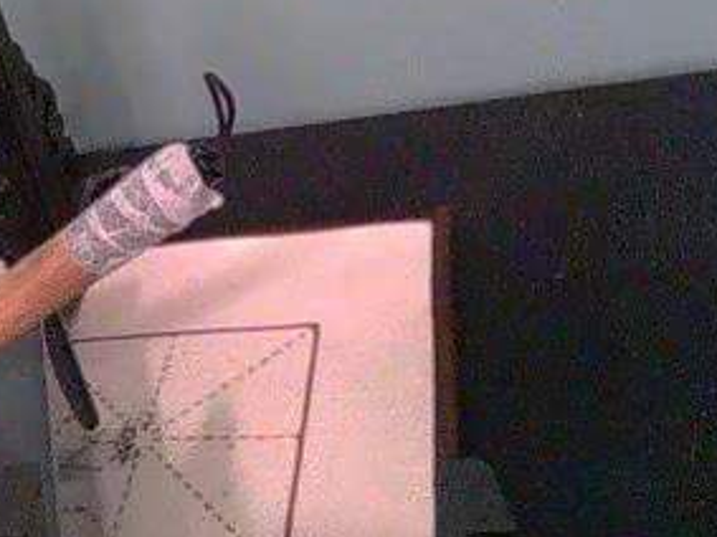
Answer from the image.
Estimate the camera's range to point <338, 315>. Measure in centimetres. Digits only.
34.0
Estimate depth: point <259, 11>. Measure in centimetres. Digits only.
42.5
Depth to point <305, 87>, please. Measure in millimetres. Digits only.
447
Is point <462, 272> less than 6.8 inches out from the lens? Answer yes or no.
no
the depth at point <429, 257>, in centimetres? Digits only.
35.5
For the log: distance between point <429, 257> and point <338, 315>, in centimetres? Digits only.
4.0
